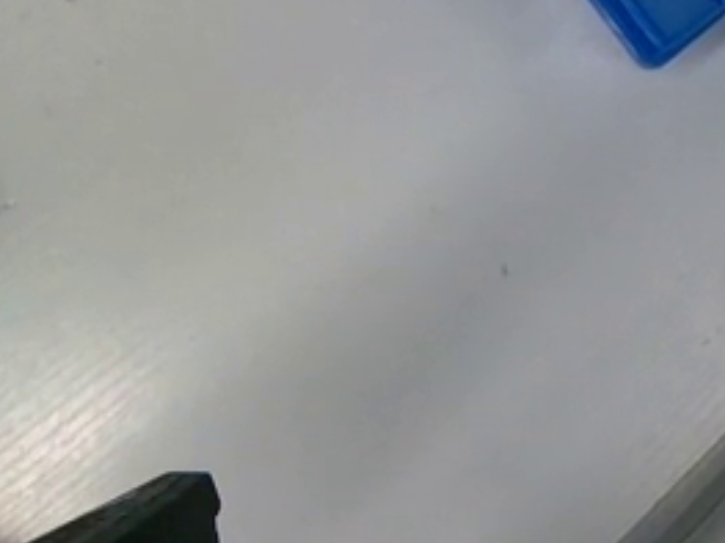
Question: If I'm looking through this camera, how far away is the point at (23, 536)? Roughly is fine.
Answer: ~38 cm

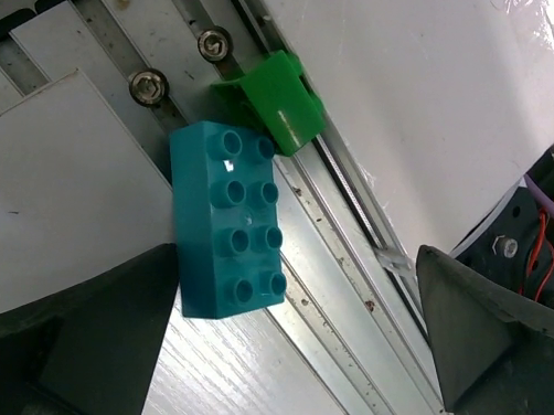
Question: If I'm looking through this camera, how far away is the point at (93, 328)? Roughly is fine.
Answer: ~10 cm

